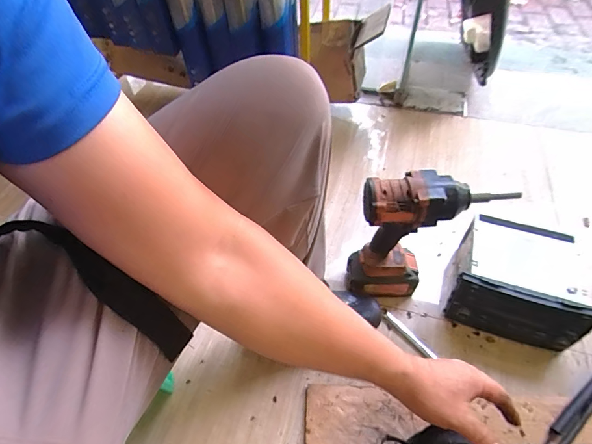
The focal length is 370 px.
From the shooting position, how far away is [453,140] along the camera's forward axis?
3.594ft

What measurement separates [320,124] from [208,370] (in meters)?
0.503

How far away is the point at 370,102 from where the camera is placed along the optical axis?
1.172 metres

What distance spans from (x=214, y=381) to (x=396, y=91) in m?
0.982

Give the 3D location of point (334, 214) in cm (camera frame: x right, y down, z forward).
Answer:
(9.3, -1.7, 89.3)

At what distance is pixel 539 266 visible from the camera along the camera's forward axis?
696 millimetres

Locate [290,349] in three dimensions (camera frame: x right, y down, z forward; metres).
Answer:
(-0.005, 0.114, 0.326)

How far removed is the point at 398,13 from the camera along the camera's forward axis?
6.152 feet

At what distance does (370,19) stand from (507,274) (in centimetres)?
66.5

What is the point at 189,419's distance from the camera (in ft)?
1.970

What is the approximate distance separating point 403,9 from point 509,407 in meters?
1.909

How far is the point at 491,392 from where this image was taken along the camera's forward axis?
0.390m

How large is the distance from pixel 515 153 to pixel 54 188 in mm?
1103

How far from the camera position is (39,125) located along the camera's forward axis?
7.90 inches

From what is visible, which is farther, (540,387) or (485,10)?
(485,10)

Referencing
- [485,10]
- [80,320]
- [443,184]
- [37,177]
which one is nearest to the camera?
[37,177]

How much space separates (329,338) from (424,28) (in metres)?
2.000

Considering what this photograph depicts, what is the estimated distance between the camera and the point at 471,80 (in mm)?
1235

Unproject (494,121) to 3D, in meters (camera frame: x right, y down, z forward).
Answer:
(0.609, -0.308, 1.141)

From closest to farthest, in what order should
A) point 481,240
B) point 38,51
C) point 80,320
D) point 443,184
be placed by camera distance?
point 38,51, point 80,320, point 443,184, point 481,240

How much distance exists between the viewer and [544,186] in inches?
36.46

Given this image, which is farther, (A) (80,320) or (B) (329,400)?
(B) (329,400)

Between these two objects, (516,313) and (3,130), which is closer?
(3,130)
